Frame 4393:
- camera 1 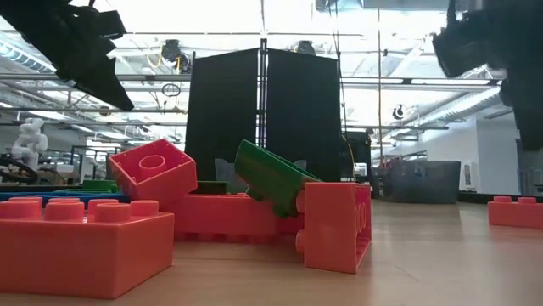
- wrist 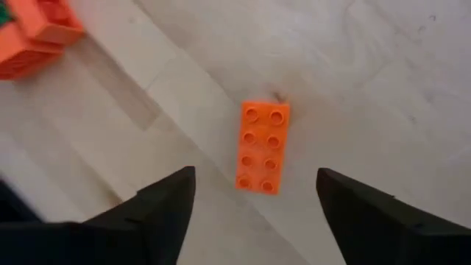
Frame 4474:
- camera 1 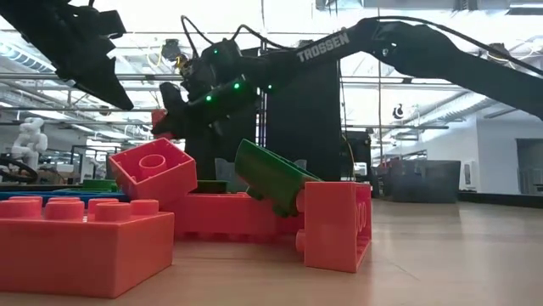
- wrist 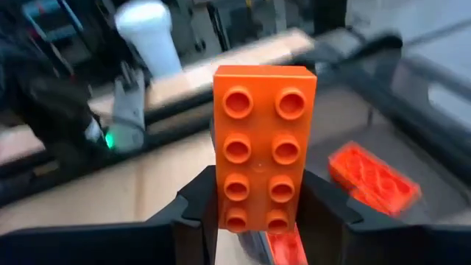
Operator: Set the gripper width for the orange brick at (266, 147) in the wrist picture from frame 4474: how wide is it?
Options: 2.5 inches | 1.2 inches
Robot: 1.2 inches
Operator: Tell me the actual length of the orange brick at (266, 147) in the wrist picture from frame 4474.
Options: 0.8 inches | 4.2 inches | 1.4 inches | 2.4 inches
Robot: 2.4 inches
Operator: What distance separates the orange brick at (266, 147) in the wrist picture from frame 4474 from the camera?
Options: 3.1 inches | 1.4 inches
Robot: 3.1 inches
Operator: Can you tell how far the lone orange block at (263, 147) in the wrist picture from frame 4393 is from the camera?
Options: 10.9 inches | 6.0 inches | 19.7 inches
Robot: 6.0 inches
